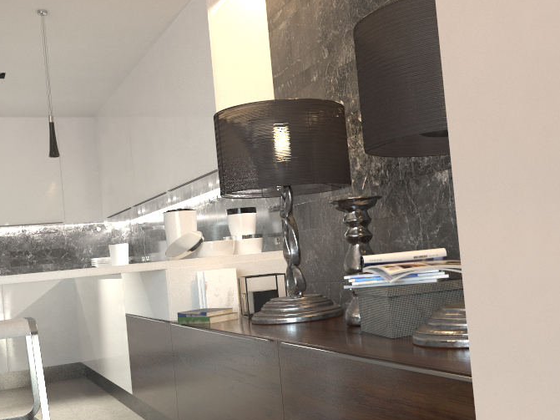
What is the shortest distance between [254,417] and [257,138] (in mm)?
1120

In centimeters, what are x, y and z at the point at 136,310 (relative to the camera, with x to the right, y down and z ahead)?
(-88, 62, 460)

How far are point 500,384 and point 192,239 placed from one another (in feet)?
10.3

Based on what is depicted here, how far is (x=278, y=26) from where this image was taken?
4.11 m

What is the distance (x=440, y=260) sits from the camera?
2623mm

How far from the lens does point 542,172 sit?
98cm

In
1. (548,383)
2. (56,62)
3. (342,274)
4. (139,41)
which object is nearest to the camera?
(548,383)

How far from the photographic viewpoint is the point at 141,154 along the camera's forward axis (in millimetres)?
5741

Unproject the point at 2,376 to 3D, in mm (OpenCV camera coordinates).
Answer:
(-2465, 1494, 6742)

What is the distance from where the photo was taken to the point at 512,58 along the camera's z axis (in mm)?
1023

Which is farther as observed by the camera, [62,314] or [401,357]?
[62,314]

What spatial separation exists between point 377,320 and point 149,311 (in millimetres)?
2178

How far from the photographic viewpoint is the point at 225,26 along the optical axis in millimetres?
4140

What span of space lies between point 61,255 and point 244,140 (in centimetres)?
496

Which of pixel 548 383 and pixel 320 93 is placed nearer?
pixel 548 383

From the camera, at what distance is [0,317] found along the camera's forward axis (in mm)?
6744

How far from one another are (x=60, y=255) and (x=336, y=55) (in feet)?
16.1

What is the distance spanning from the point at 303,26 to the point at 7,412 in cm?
370

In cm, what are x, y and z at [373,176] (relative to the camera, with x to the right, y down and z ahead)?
(42, -15, 325)

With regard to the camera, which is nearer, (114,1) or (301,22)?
(301,22)

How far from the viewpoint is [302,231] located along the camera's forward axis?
3973 mm

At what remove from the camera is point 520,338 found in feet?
3.38

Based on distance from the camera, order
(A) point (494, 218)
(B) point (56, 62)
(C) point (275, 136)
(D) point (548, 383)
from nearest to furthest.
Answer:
(D) point (548, 383) < (A) point (494, 218) < (C) point (275, 136) < (B) point (56, 62)
